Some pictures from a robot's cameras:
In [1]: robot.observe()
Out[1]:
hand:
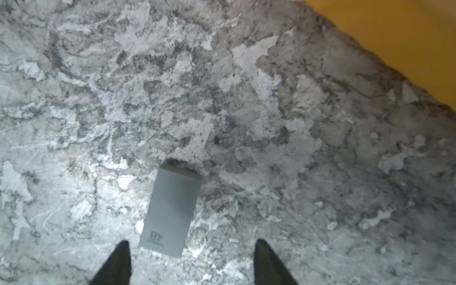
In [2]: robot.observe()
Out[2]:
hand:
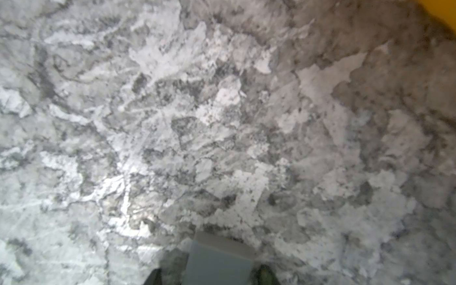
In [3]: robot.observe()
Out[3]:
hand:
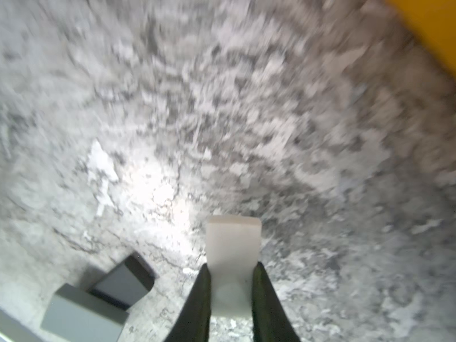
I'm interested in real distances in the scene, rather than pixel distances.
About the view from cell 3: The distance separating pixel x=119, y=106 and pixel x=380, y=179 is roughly 0.17 metres.
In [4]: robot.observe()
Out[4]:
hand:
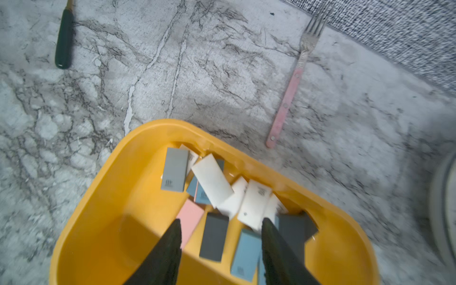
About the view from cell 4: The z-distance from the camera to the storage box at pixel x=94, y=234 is 0.15 metres.
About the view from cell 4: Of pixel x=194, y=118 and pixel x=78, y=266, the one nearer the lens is pixel x=78, y=266.
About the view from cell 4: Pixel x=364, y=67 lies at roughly 0.25 metres from the camera.
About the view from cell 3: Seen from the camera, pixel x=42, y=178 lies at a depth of 0.13 metres.
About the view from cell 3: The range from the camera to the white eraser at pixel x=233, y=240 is 0.08 metres.
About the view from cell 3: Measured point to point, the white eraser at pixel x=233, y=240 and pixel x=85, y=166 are 0.11 metres apart.
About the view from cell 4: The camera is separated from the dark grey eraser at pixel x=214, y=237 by 0.17 metres.
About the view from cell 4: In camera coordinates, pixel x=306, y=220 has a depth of 0.18 metres.
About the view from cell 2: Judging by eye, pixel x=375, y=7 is 0.09 metres from the camera.
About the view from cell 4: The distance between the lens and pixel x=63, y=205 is 0.19 metres.
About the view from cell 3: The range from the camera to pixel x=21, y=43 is 0.12 metres.
